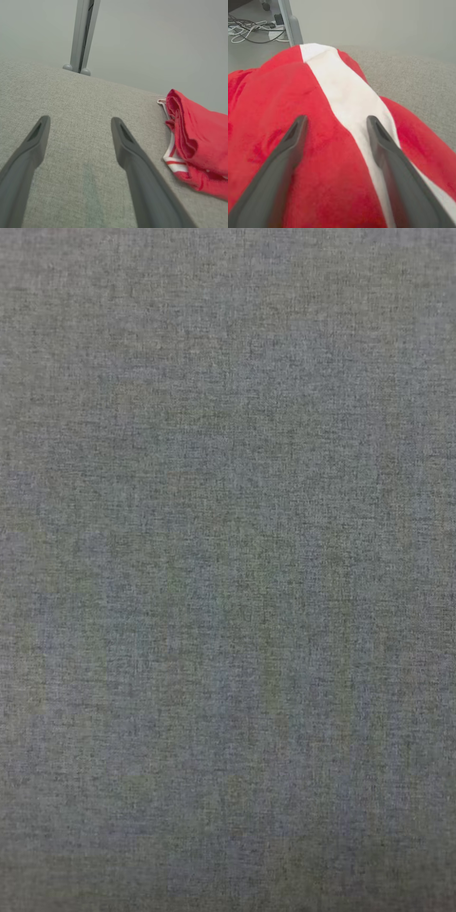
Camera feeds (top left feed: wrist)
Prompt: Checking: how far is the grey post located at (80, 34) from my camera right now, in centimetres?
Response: 49.9 centimeters

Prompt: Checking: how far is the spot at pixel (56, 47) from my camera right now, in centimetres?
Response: 51.9 centimeters

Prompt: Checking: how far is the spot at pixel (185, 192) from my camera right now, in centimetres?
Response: 15.7 centimeters

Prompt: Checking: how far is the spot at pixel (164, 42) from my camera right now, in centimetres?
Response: 51.0 centimeters

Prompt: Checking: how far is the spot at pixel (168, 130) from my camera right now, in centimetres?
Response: 22.5 centimeters

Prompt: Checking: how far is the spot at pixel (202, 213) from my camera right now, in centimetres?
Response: 14.8 centimeters

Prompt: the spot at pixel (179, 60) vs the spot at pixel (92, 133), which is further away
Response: the spot at pixel (179, 60)

